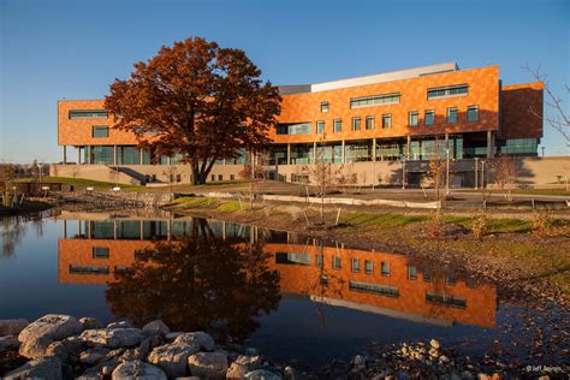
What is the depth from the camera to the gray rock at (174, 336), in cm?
772.7
